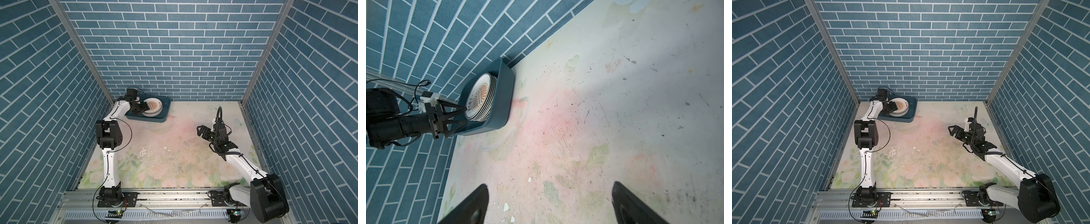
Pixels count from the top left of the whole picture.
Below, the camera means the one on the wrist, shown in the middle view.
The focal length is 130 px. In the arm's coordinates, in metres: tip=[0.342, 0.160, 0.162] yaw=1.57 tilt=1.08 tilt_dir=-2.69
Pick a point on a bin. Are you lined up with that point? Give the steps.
Bin: at (501, 103)
Going straight down, the gripper lands at: (606, 185)
Error right in the picture ≈ -0.261 m
Error up in the picture ≈ 0.216 m
Picture right, in the arm's axes = (cos(yaw), sin(yaw)) = (cos(1.57), sin(1.57)) = (0.001, 1.000)
Picture up, in the arm's axes = (-sin(yaw), cos(yaw)) = (-1.000, 0.001)
Move = error right × picture right + error up × picture up = -0.261 × (0.001, 1.000) + 0.216 × (-1.000, 0.001) = (-0.216, -0.261) m
Goal = tip + move = (0.342, 0.160) + (-0.216, -0.261) = (0.126, -0.101) m
Distance to move = √((-0.216)² + (-0.261)²) = 0.339 m
Lined up (within 0.02 m)? 0.339 ≥ 0.02, so no
